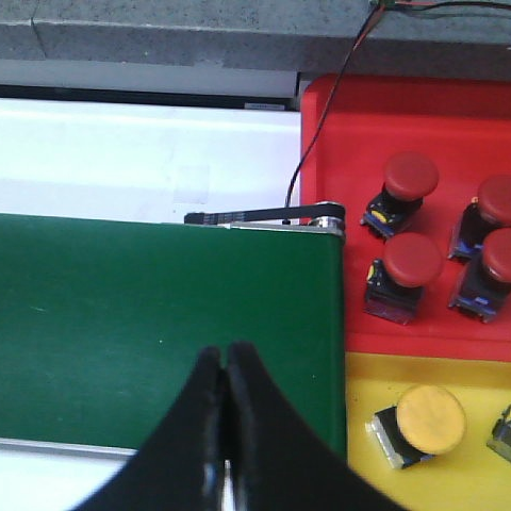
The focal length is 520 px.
1. If this photo were placed immediately to the left of another photo, would the yellow tray located at (472, 478) be closer to the join than to this photo's outer edge?
a. no
b. yes
b
2. Sharing only one half of the picture, right or left, which half would mostly leave out the yellow button located at (431, 417)?
a. right
b. left
b
3. A card covers exactly one half of the image, right or left. Which half must it be if the yellow button located at (431, 417) is hidden?
a. right
b. left
a
4. Which side edge, right or left, could the red tray located at (481, 130) reach only after the longer sideways trip?
a. left
b. right
a
5. Scanning the photo bottom row first and moving up, which gets encountered later, the red button located at (412, 260) or the yellow button located at (431, 417)?
a. the red button
b. the yellow button
a
